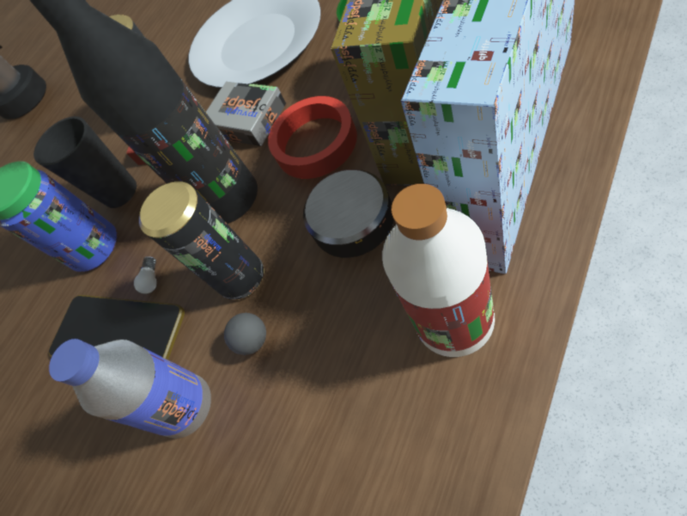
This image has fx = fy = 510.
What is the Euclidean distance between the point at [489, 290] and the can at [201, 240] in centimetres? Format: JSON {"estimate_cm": 23}
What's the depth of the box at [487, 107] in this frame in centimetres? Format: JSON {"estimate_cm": 27}
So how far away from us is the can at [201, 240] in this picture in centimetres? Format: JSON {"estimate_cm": 42}
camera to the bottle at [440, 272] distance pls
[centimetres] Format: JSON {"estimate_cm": 31}
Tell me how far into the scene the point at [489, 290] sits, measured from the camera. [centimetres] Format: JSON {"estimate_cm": 37}
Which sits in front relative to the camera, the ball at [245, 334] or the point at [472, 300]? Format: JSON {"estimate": "point at [472, 300]"}
